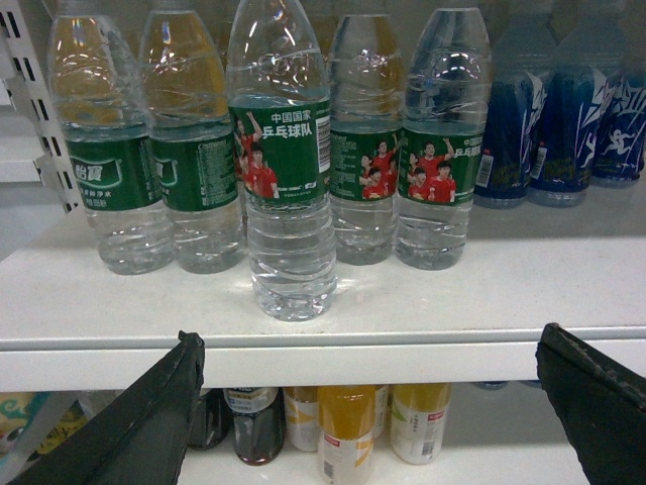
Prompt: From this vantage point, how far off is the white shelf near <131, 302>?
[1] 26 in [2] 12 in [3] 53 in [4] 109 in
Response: [2] 12 in

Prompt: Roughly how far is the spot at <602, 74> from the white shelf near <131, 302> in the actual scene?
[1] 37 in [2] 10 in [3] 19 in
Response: [3] 19 in

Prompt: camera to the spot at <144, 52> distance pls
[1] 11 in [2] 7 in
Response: [1] 11 in

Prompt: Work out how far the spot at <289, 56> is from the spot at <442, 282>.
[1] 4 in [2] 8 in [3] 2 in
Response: [2] 8 in

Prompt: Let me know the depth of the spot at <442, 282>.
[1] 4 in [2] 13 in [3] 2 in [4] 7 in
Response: [2] 13 in

